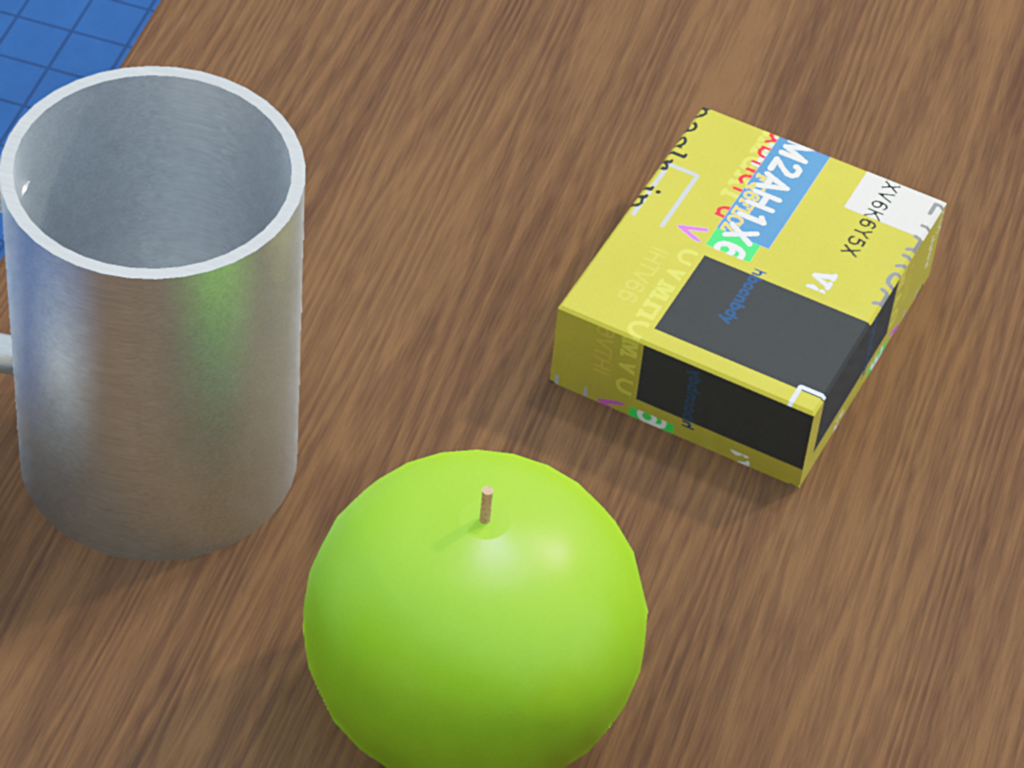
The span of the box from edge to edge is 7.7 centimetres.
